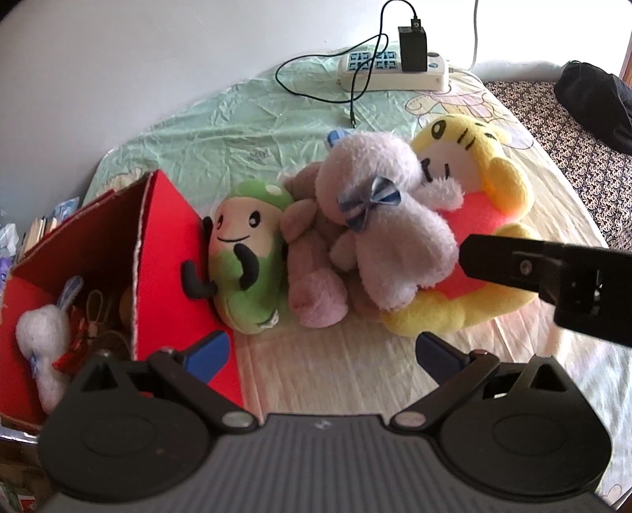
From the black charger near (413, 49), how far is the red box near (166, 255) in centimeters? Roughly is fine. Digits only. 39
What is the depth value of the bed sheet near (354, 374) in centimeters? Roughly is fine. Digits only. 23
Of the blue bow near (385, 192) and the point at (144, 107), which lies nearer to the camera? blue bow near (385, 192)
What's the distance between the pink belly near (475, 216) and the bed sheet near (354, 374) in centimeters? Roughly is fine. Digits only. 15
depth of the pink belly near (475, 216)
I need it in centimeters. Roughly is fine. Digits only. 19
